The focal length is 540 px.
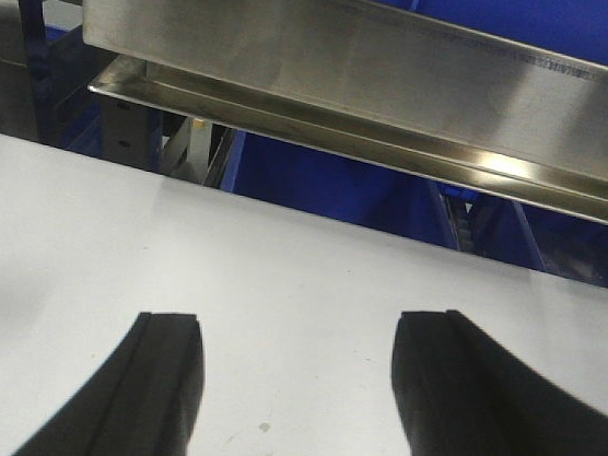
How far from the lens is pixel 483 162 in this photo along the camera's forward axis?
0.384m

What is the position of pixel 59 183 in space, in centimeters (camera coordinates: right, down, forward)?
(-17.2, -3.2, 38.2)

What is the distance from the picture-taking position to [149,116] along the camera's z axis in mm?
525

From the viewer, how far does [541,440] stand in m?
0.074

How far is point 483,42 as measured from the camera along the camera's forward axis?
30.0cm

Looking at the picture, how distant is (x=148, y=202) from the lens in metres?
0.387

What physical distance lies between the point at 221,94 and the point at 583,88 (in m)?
0.222

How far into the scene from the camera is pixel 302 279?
1.220ft

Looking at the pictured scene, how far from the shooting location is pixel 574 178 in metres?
0.392

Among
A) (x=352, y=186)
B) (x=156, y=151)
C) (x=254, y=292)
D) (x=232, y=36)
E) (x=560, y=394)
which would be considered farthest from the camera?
(x=352, y=186)

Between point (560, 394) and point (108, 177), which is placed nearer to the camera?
point (560, 394)

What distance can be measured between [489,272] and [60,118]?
438mm

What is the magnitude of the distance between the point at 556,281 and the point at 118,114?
0.417 m

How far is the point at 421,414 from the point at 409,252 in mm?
324

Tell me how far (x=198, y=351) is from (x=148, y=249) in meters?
0.258

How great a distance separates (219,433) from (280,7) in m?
0.234

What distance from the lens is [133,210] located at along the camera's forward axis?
380 millimetres

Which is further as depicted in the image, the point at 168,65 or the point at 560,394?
the point at 168,65

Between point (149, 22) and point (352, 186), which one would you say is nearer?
point (149, 22)

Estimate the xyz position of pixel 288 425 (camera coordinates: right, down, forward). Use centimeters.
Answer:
(-0.9, 10.9, 30.4)

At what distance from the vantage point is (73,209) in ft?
1.211

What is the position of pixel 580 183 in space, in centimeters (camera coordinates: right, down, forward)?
(19.8, -3.2, 39.2)

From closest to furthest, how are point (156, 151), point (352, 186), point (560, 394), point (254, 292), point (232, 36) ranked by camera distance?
point (560, 394), point (232, 36), point (254, 292), point (156, 151), point (352, 186)
